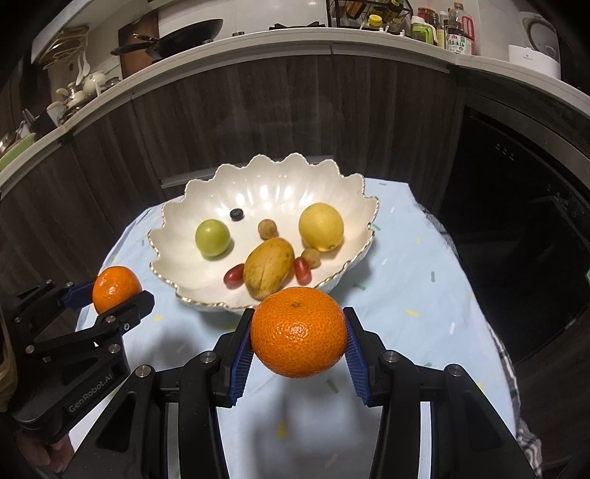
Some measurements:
After a horizontal flip of the picture, which one should I tell a viewer is the leftmost, the green fruit at x=212, y=235 or the lemon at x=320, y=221?

the lemon

A mislabeled point sits on the green fruit at x=212, y=235 although it was supposed to mark the lemon. Is the mistake an offset to the left or right?

left

